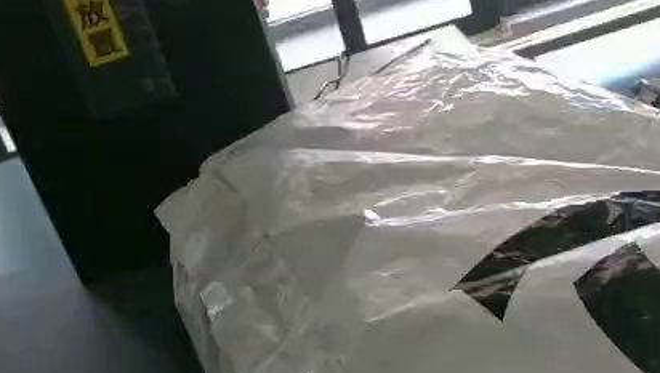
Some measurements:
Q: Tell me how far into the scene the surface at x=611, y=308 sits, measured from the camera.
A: From where the picture was taken, the surface at x=611, y=308 is about 5.2 inches away.
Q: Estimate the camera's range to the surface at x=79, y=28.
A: The depth of the surface at x=79, y=28 is 13.0 inches.
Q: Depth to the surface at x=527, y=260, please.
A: Along the camera's viewing axis, the surface at x=527, y=260 is 6.0 inches out.
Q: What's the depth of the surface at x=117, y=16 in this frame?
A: Relative to the camera, the surface at x=117, y=16 sits at a depth of 12.9 inches.
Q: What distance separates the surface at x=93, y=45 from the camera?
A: The range from the camera to the surface at x=93, y=45 is 13.2 inches.
